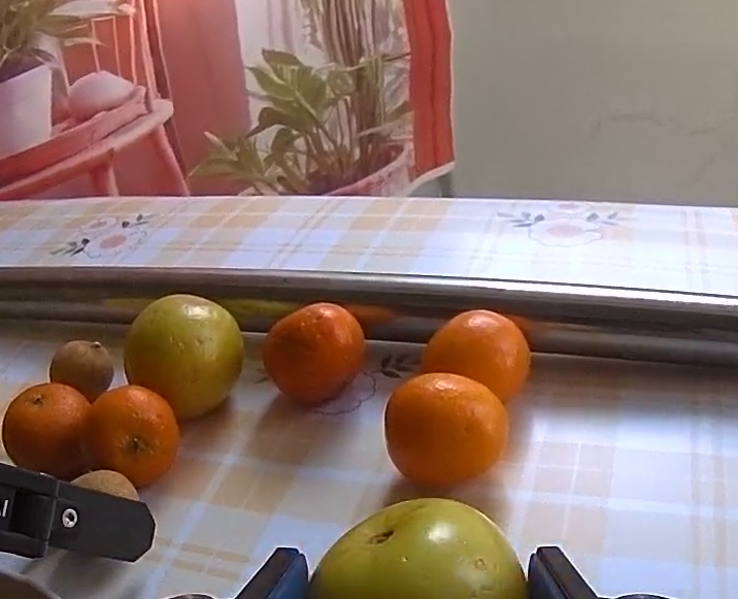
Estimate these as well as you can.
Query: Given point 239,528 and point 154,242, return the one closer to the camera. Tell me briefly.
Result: The nearer one is point 239,528.
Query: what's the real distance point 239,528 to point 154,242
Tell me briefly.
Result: Close to 25.4 centimetres.
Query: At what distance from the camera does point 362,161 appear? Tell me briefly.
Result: It's roughly 114.4 centimetres from the lens.
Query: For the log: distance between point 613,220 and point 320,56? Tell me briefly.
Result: 73.1 centimetres or so.
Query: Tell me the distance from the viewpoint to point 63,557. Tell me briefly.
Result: That's 23.7 centimetres.
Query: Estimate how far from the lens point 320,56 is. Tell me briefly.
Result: Around 104.0 centimetres.
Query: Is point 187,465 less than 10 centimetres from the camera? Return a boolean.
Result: false
